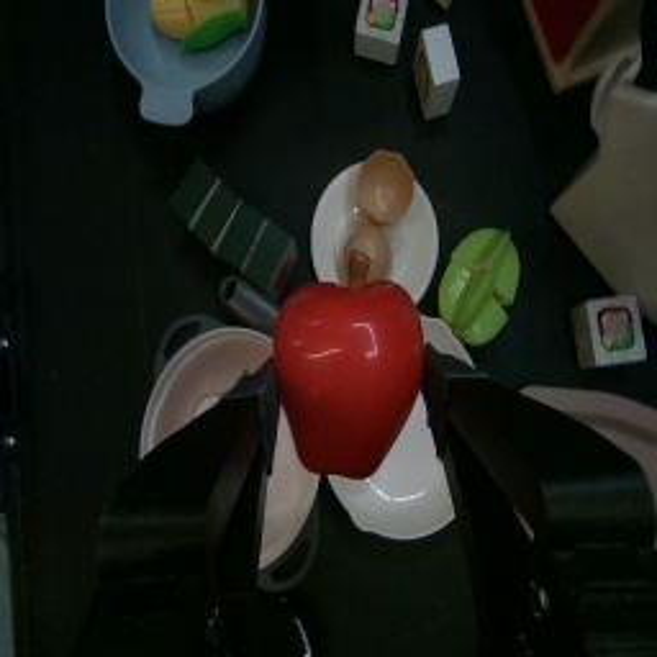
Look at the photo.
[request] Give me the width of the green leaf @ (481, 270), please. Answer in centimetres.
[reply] ~5.4 centimetres
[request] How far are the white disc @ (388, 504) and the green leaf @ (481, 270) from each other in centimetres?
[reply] ~14.7 centimetres
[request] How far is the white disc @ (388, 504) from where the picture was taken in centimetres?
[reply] ~28.4 centimetres
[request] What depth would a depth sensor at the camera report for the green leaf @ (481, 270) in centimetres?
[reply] ~30.4 centimetres
